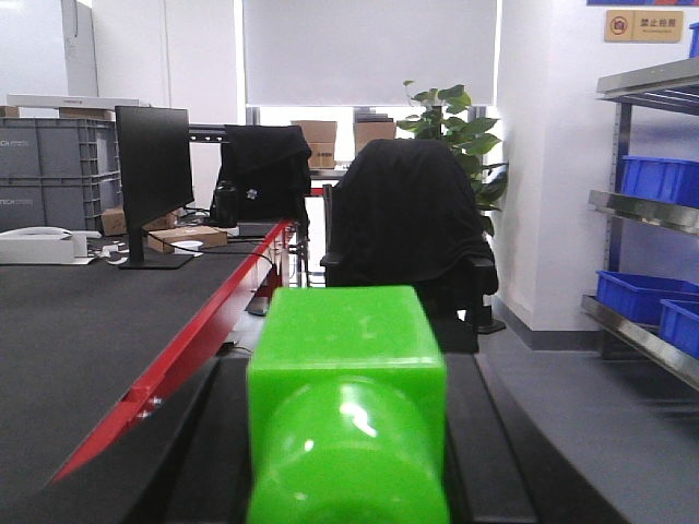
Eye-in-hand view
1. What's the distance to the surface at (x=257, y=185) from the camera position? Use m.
2.502m
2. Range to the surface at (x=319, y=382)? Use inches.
3.2in
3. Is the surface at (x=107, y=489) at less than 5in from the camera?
yes
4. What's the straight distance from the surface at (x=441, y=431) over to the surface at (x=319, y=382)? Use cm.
2.1cm
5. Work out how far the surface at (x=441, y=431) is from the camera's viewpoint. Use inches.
3.3in
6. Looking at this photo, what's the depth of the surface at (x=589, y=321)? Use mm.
2908mm
